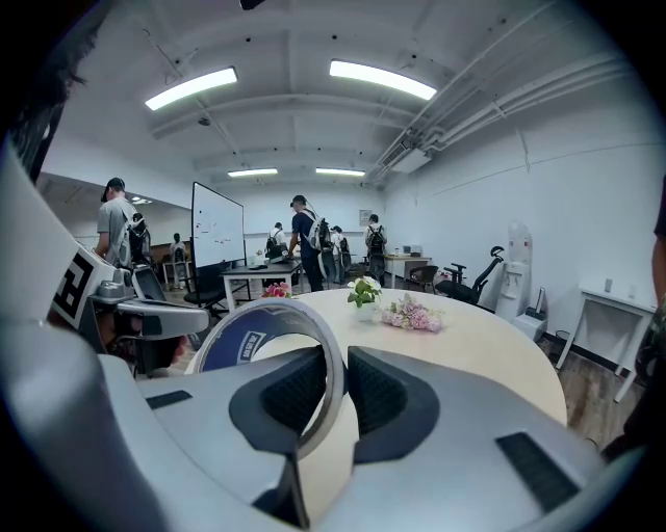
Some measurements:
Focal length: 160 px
> Range to point 226,159? In metres, please. Round it.
About 3.3m.
> Along the viewing direction, how far away is point 411,227? In metres, please. Round it.
About 3.9m.
> Does point 291,263 or point 374,187 sit farther from the camera?
Point 374,187.
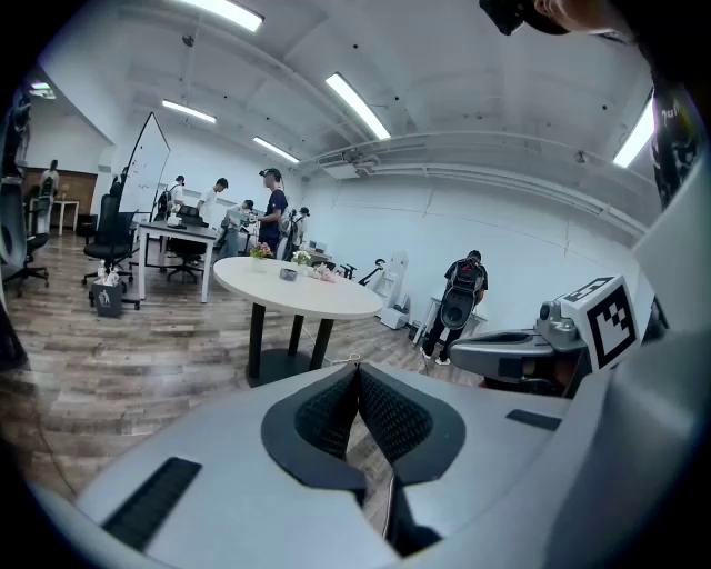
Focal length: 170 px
> Range to point 391,147? In metres, please. Round it.
About 3.0m.
> Along the viewing direction, how far away is point 494,236? In metres, please. Round it.
About 2.3m.
> Does point 383,319 or point 352,173 sit farther from the camera?
Point 352,173.
